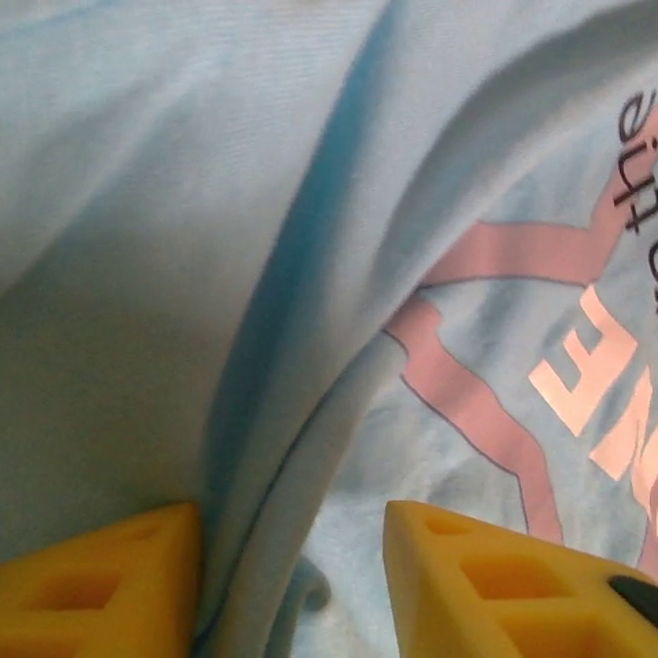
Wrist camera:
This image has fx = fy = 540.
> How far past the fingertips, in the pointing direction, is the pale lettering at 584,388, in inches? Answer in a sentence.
In the gripper's forward direction, the gap from the tips to the pale lettering at 584,388 measures 1.9in.
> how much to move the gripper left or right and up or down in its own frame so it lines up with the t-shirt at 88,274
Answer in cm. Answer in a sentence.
In the end effector's frame, pointing the fingers straight at the t-shirt at 88,274 calls for a shift of 3.3cm left and 4.3cm up.
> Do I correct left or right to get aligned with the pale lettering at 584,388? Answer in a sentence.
The pale lettering at 584,388 lies to the gripper's right.
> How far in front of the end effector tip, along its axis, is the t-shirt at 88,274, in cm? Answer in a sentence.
Along the gripper's pointing direction, the t-shirt at 88,274 lies ahead of the fingertips by 1.1cm.
